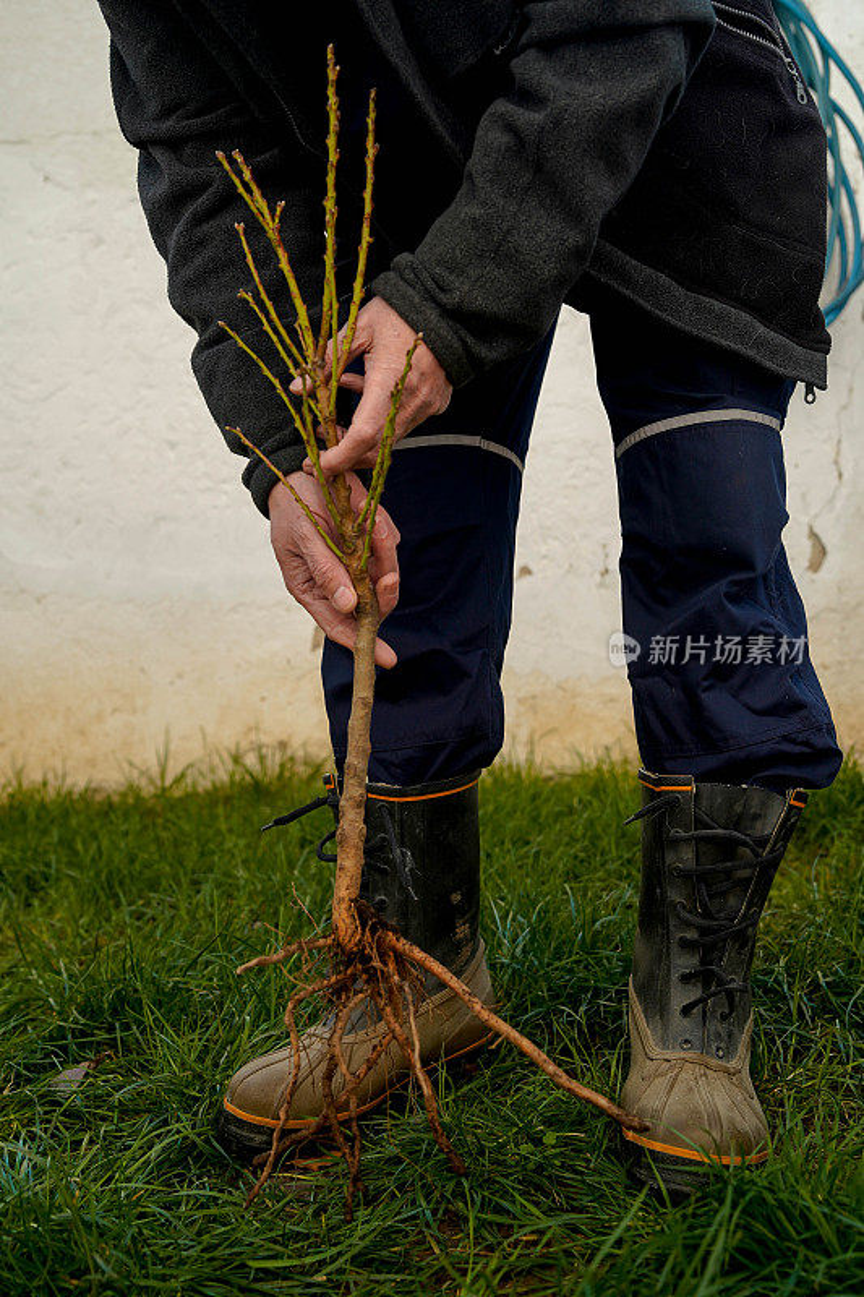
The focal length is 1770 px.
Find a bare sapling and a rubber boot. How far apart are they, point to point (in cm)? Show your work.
Bare sapling: at (347, 534), depth ≈ 132.9 cm
Rubber boot: at (699, 976), depth ≈ 144.0 cm
Difference across the image ≈ 45.2 cm
Depth difference = 144.0 − 132.9 = 11.1 cm
Straight-line distance = √(difference across the image² + depth difference²) = √(45.2² + 11.1²) = 46.5 cm
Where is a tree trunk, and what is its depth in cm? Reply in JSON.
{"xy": [355, 772], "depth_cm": 134.7}
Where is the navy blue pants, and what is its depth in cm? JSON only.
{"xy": [668, 569], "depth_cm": 147.4}
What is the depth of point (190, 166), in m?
1.469
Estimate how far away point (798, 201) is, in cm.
144.8
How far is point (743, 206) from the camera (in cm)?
142.7
